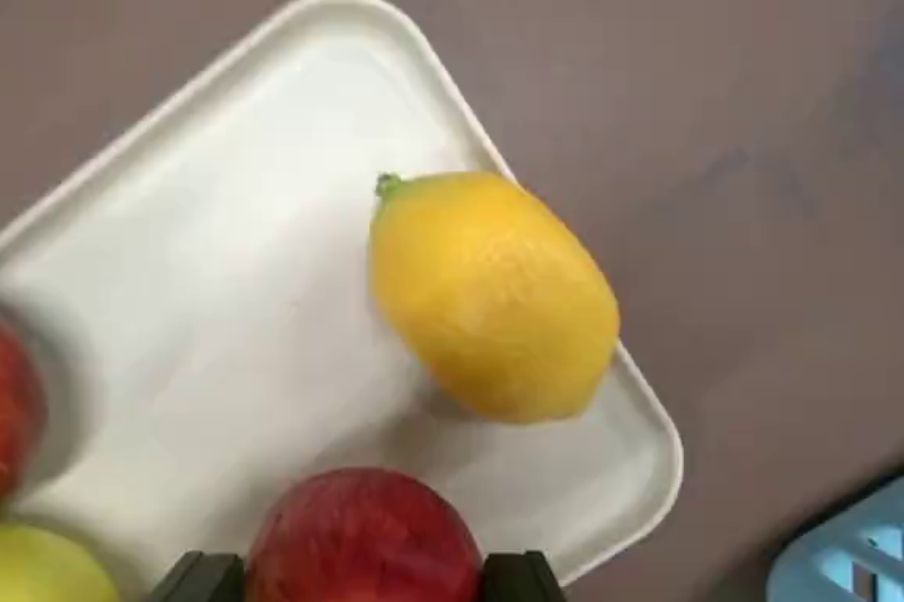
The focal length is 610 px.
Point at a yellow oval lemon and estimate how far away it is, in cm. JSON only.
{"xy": [486, 285], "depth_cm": 16.1}
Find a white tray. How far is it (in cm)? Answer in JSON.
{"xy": [183, 286], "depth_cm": 21.7}
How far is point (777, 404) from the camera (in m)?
0.230
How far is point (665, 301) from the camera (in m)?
0.223
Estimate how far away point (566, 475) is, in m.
0.232
